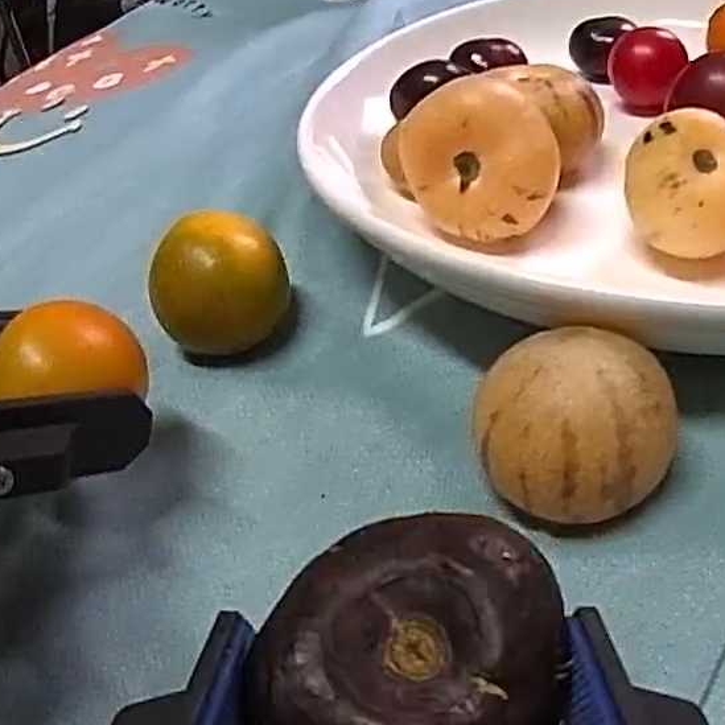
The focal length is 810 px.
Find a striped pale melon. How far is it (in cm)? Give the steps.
Position in the image: (573, 417)
Edges: (472, 425), (676, 425)
Span in the image = 676 - 472 = 204 px
True span: about 4.0 cm
Depth = focal length * true span / span in the image = 810 * 4.0 / 204 = 15.9 cm
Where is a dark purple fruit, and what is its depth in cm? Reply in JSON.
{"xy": [406, 668], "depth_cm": 10.6}
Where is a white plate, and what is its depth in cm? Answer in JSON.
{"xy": [655, 299], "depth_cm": 15.3}
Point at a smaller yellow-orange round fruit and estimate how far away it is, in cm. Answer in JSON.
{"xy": [68, 346], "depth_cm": 15.9}
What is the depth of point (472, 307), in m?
0.216
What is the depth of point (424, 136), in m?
0.213
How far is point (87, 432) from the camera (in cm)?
15.3
